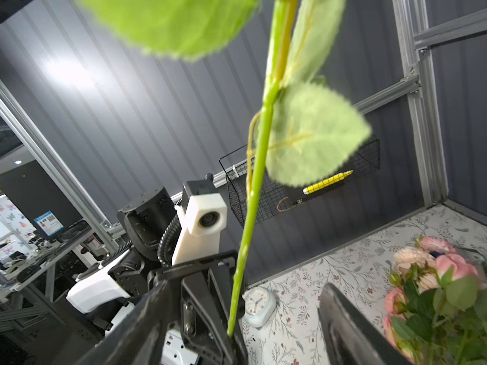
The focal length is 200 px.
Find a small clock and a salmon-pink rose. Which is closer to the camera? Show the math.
Small clock: pixel (259, 297), depth ≈ 62.8 cm
Salmon-pink rose: pixel (464, 269), depth ≈ 36.0 cm
Compare the depths: 36.0 < 62.8
Closer: salmon-pink rose
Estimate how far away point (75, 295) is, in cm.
38.1
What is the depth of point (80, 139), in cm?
58.1
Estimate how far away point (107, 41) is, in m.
0.510
